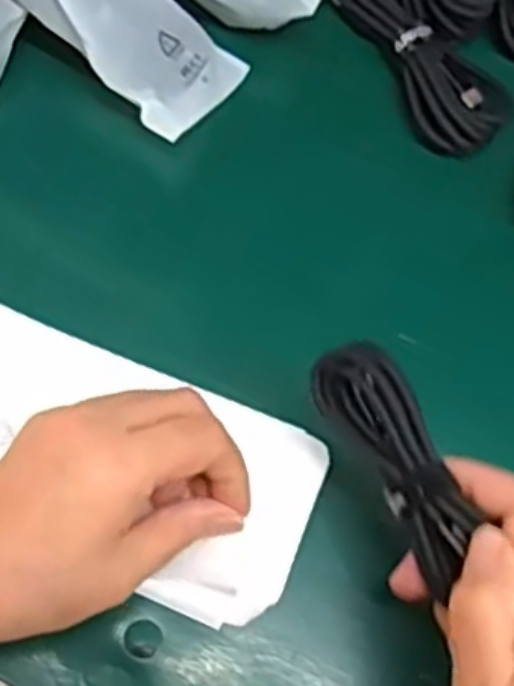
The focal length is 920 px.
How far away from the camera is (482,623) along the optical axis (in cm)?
29.0

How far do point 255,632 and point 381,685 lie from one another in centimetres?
5.7

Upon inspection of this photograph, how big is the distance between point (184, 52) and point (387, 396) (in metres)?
0.20

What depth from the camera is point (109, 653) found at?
36.4cm

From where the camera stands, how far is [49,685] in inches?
14.00

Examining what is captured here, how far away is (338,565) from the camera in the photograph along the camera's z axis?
1.273ft

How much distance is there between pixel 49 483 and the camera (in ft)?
0.99

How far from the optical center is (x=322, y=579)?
1.263 ft

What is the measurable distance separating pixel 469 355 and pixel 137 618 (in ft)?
0.77

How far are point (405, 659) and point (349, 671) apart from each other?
0.03m

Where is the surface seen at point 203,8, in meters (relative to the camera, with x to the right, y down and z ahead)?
(-0.026, -0.151, 0.454)

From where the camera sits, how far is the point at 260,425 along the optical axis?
384 millimetres

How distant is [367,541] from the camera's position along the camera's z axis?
0.39 m

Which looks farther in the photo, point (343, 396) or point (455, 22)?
point (455, 22)

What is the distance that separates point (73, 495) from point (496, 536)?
0.460ft

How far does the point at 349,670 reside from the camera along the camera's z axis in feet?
1.23

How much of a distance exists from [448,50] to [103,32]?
0.16 m

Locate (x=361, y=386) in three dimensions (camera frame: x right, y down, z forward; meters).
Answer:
(0.037, 0.017, 0.338)

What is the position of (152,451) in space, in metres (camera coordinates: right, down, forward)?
(-0.035, 0.037, 0.309)
